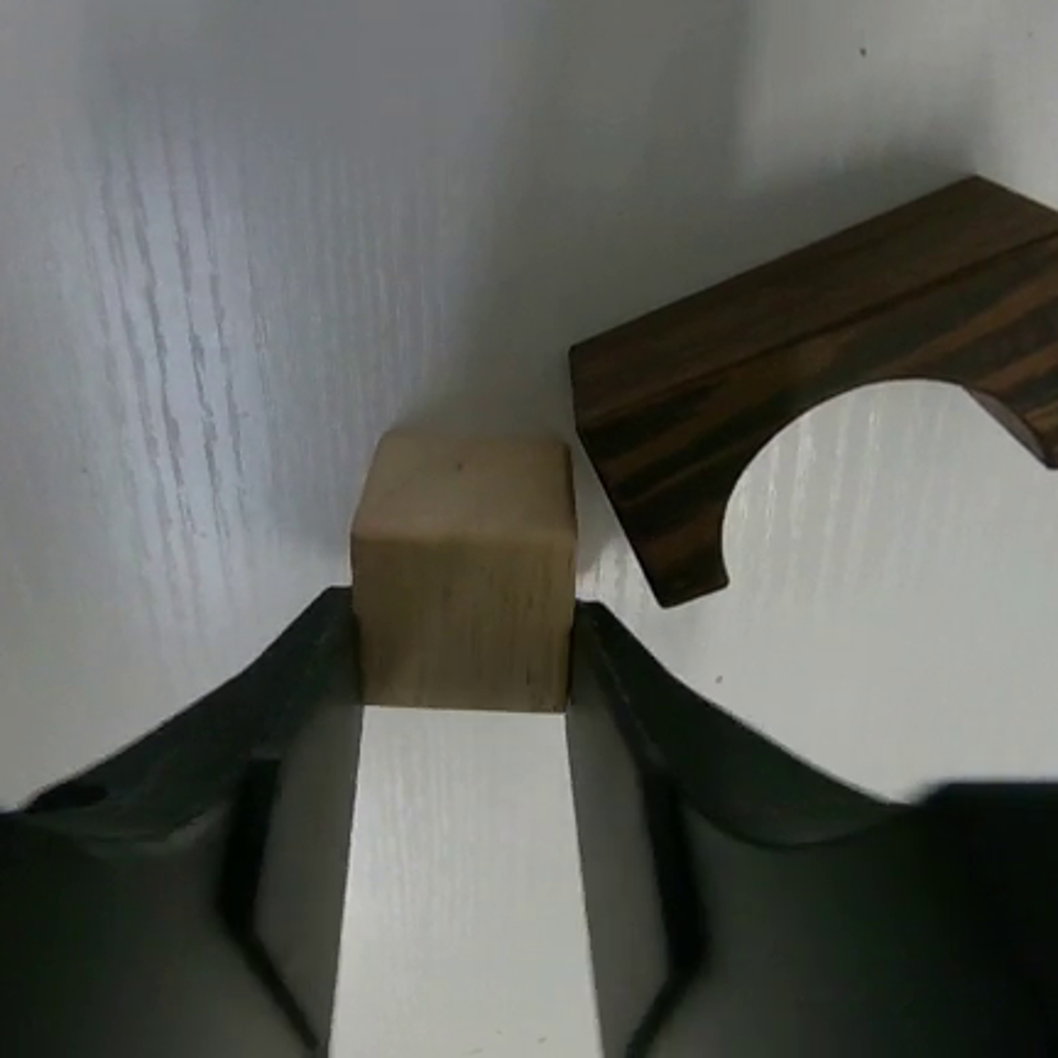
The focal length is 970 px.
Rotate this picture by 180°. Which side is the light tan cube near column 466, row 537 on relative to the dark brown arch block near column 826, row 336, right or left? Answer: right
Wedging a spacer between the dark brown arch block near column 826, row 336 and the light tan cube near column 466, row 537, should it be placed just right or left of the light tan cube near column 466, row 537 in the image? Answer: right
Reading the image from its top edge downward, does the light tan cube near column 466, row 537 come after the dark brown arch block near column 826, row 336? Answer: yes
